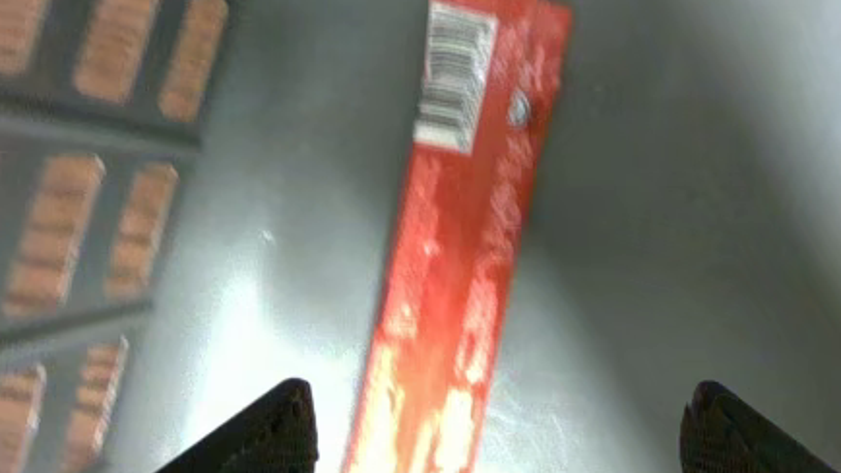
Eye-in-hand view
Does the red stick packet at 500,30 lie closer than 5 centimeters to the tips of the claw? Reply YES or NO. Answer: NO
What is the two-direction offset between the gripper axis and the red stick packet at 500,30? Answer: right: 0.2 centimeters, then up: 4.1 centimeters
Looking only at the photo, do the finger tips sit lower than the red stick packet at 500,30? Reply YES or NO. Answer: YES
